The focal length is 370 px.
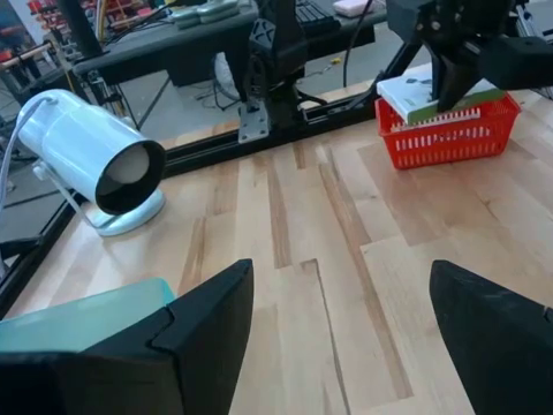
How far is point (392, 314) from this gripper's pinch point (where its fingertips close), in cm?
23.9

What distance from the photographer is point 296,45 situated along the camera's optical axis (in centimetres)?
53.7

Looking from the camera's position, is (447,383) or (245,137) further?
(245,137)

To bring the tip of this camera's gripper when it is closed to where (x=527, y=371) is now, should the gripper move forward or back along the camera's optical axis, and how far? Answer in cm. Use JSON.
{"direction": "back", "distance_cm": 4.6}

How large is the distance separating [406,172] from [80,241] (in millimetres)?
507

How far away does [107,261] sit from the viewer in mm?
539

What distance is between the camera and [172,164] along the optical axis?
2.383 feet

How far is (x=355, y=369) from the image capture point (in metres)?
0.29

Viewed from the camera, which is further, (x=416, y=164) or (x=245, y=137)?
(x=245, y=137)

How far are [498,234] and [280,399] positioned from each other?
10.35 inches

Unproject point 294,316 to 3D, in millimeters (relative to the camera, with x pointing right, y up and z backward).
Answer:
(18, -104, -355)

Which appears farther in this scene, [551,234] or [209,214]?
[209,214]

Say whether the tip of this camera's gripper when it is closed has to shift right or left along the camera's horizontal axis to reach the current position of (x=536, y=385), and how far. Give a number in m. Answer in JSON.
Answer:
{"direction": "right", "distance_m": 0.025}

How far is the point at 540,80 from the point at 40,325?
0.48 meters

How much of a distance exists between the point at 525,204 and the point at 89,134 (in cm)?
55.0

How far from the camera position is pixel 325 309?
349mm

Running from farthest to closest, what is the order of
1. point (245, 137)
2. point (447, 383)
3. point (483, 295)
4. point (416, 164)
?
point (245, 137) → point (416, 164) → point (447, 383) → point (483, 295)

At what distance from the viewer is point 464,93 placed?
13.49 inches

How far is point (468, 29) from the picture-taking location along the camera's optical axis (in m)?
0.31

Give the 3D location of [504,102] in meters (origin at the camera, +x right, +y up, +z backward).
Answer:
(0.298, 0.138, -0.462)

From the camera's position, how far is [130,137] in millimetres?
536

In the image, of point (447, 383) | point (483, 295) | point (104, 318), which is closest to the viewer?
point (483, 295)

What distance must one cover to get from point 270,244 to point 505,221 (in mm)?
264

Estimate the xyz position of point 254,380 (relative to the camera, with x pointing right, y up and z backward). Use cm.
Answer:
(-1.8, -14.5, -31.1)

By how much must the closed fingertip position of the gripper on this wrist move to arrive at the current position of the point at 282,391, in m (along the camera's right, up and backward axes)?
(-0.015, -0.126, -0.187)

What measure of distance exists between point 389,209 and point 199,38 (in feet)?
2.09

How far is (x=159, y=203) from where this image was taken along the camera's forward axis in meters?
0.62
